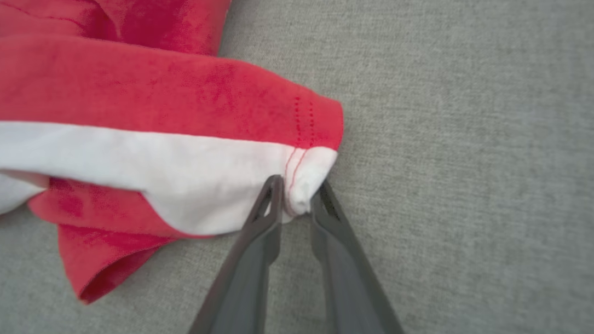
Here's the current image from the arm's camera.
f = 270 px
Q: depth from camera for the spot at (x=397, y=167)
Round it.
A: 10 centimeters
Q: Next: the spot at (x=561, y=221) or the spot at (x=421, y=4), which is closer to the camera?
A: The spot at (x=561, y=221)
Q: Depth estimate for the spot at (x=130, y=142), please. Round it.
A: 9 centimeters
